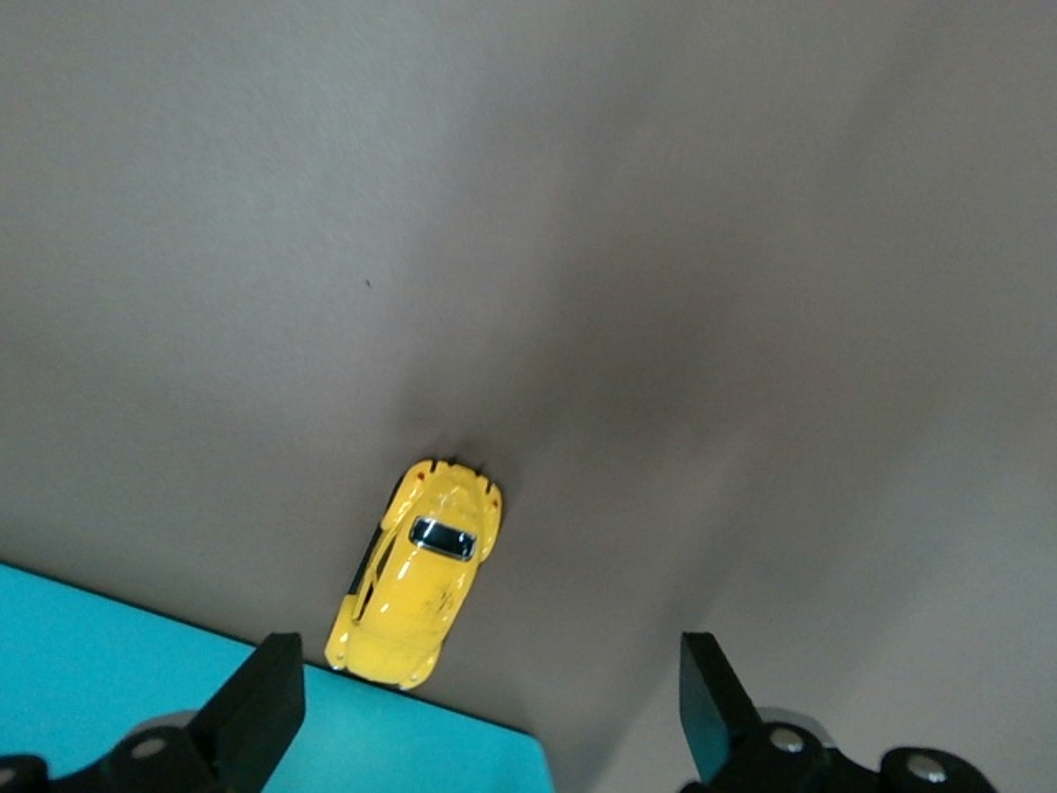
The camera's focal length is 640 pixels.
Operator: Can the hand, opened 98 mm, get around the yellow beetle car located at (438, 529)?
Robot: Yes.
